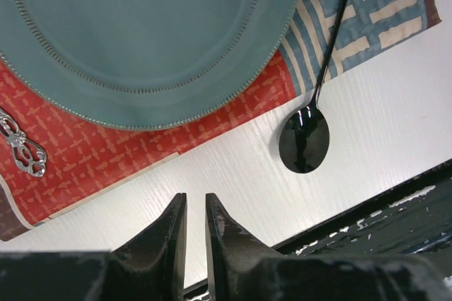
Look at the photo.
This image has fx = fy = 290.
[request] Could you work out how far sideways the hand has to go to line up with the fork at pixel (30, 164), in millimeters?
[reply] Left by 134 mm.
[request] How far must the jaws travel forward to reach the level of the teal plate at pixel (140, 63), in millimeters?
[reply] Approx. 112 mm.
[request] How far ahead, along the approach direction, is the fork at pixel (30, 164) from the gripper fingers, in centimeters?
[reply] Approx. 6.8 cm.
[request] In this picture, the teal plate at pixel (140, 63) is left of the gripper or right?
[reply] Left.
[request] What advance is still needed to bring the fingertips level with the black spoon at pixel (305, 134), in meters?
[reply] Approx. 0.089 m.
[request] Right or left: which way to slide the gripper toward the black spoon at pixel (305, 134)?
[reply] Right.
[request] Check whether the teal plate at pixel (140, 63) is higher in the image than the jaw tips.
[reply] Yes.
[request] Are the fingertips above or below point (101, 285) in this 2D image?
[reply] Above.
